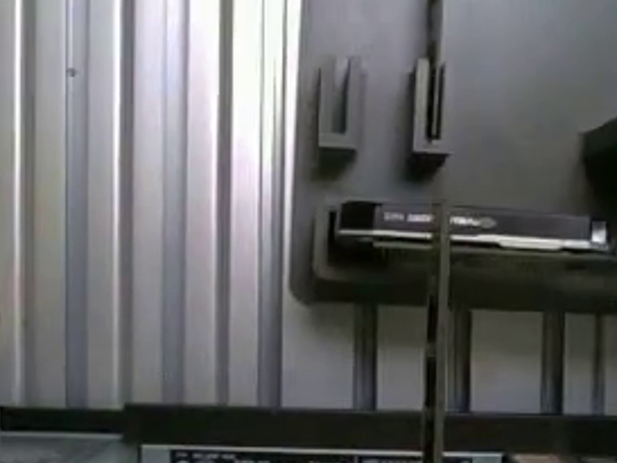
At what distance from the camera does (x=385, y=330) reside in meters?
0.367

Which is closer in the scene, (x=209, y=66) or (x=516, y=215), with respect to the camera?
(x=516, y=215)

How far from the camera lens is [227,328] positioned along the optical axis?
0.365 m

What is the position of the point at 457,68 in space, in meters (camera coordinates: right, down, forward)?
(0.060, -0.065, 0.364)

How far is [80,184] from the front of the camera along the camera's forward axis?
0.368m

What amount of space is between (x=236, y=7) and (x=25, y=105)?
0.306 feet

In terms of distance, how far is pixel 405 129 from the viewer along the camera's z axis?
0.362 metres

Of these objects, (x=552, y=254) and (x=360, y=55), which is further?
(x=360, y=55)

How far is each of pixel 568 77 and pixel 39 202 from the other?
220 millimetres

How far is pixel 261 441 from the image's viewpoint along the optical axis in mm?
347

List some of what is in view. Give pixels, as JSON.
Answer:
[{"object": "ram", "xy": [435, 425]}]

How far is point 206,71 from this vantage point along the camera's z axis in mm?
372

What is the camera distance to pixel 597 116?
14.31 inches

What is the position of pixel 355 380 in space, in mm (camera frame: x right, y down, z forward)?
(20, 62, 366)

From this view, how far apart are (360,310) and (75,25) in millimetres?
163

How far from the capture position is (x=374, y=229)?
29.1 centimetres

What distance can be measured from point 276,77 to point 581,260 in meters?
0.150
